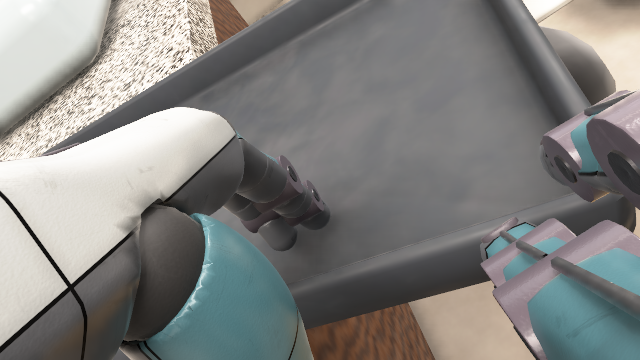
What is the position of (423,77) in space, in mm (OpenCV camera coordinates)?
(72, -72, 305)

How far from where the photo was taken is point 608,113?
2.85 inches

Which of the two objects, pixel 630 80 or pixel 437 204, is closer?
pixel 437 204

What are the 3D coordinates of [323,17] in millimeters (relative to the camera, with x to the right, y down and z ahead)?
(3, -154, 414)

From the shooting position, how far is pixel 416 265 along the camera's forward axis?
0.194 meters

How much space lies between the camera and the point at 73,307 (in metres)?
0.070

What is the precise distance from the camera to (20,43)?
752mm

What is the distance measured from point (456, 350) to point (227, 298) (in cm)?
111.6

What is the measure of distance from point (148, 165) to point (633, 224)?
191 millimetres

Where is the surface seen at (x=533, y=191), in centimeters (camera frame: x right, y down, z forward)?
(10.6, 0.6, 21.7)

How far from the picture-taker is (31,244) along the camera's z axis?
0.231 ft

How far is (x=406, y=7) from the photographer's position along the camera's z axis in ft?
1.191

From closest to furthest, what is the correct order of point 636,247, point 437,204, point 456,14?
point 636,247, point 437,204, point 456,14

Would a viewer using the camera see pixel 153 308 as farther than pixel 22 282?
Yes

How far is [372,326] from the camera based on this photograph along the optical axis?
0.768m

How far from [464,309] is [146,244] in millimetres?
1155

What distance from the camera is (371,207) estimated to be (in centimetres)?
26.6

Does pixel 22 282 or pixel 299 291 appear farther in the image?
pixel 299 291

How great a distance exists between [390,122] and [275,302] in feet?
0.699

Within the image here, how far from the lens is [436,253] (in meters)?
0.189

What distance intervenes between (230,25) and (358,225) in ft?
3.713

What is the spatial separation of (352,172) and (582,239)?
224 millimetres

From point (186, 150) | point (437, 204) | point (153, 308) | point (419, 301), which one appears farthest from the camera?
point (419, 301)
